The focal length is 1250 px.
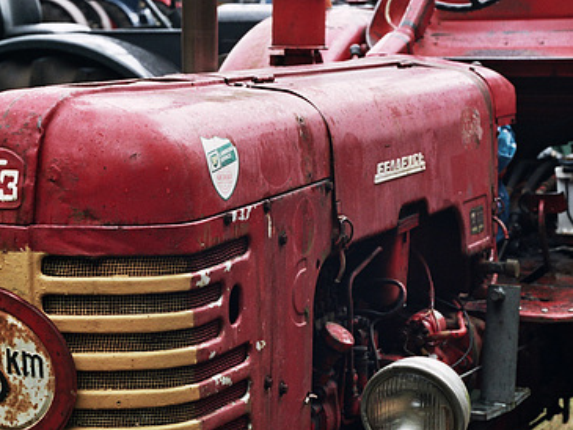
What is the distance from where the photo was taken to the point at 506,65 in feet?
13.0

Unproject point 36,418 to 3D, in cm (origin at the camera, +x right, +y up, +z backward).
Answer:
(-42, -34, -210)

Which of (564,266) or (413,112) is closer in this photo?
(413,112)

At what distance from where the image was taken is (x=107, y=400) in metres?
2.09

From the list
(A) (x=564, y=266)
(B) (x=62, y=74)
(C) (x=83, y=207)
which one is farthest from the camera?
(B) (x=62, y=74)

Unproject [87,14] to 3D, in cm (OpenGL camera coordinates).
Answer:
(-157, 157, -973)

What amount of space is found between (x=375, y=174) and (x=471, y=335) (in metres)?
0.63

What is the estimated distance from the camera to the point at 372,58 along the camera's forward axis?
11.0 ft

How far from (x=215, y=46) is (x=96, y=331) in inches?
60.3

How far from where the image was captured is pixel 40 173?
6.77ft

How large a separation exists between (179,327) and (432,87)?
119cm

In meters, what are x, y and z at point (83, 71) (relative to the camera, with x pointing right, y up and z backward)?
(-0.93, 0.66, -5.69)

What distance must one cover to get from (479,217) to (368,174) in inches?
25.9

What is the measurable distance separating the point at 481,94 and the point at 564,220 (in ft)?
4.37

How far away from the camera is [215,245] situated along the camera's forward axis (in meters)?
2.14

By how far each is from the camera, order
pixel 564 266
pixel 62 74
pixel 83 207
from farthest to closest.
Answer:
pixel 62 74 > pixel 564 266 > pixel 83 207

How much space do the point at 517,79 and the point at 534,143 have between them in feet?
1.25

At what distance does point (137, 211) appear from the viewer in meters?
2.05

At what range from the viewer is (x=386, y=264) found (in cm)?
282

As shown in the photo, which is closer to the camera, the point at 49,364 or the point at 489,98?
the point at 49,364

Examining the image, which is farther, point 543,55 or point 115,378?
point 543,55

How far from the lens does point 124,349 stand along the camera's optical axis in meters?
2.08

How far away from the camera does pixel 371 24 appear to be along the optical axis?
4175 mm
